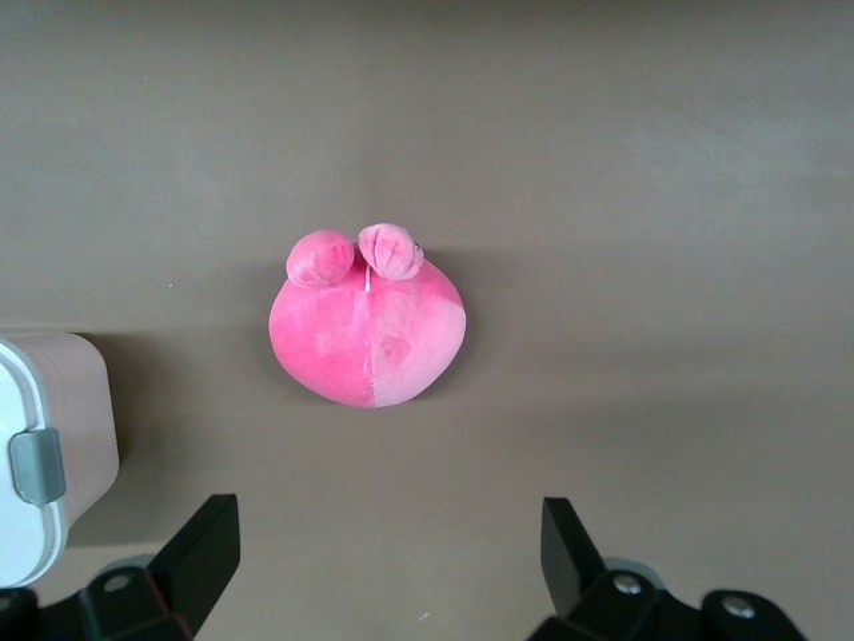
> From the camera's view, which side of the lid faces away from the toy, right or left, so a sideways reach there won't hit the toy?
Left.
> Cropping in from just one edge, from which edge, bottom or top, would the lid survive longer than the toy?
Top.
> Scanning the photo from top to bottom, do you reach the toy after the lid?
No.
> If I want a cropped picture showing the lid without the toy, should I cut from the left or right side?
Right.
